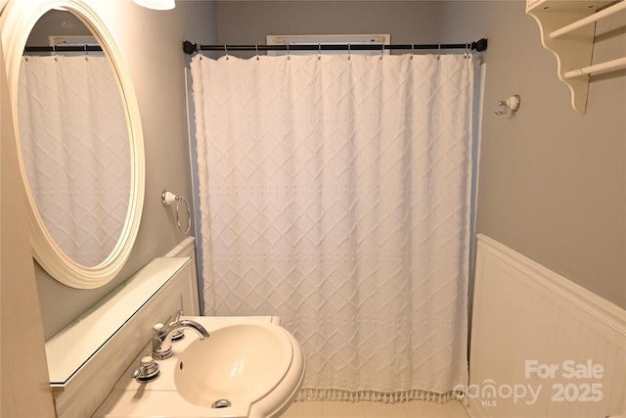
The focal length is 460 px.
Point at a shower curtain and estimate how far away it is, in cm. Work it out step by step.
Pixel: (343, 213)
Endpoints: (288, 58), (408, 398)
Size in the image = sqrt((408 - 288)^2 + (398 - 58)^2) = 361 px
Actual size ≈ 156.1 cm
Depth = focal length * actual size / size in the image = 460 * 156.1 / 361 = 198.9 cm
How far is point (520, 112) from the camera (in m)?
1.647
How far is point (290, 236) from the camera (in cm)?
203.2
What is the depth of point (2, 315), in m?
0.768
